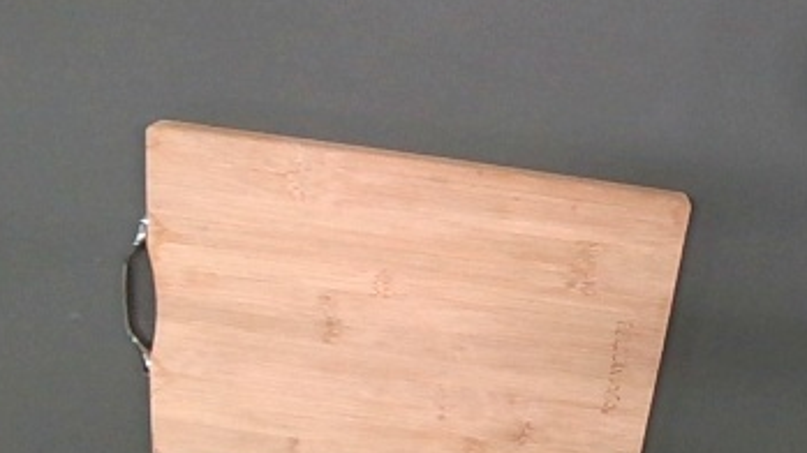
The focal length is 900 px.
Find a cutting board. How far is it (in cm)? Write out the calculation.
Position in the image: (398, 324)
Opposite edges: (155, 290), (659, 359)
Span in the image = √((659 - 155)² + (359 - 290)²) = 509 px
True span ≈ 32.7 cm
Distance = focal length × true span / span in the image = 900 × 32.7 / 509 = 57.8 cm
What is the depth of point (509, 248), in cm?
55.4
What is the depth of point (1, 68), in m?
0.539
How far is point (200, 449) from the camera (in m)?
0.612
